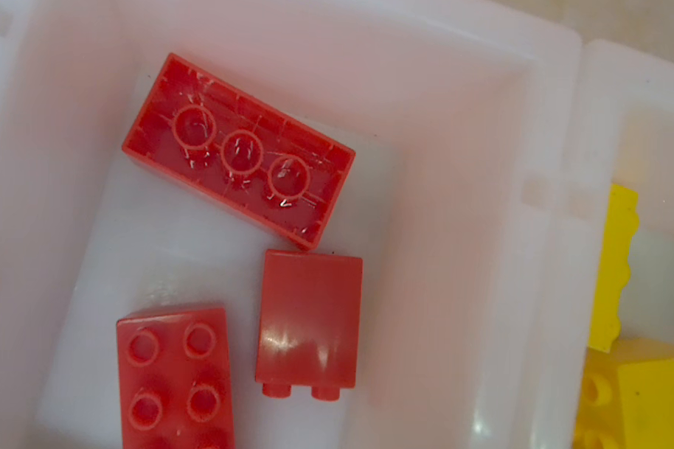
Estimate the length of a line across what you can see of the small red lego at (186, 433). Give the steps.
Real span ≈ 3.2 cm
Edge pixels: (123, 438), (233, 430)
Span in the image = sqrt((233 - 123)^2 + (438 - 430)^2) = 110 px
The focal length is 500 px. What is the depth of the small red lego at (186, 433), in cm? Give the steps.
Depth = focal length * real span / span in the image = 500 * 3.2 / 110 = 14.5 cm
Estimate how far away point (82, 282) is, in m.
0.165
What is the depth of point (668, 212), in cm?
16.9
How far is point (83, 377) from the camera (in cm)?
16.1
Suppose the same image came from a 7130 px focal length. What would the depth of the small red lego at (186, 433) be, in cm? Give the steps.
Depth = focal length * real span / span in the image = 7130 * 3.2 / 110 = 207.4 cm
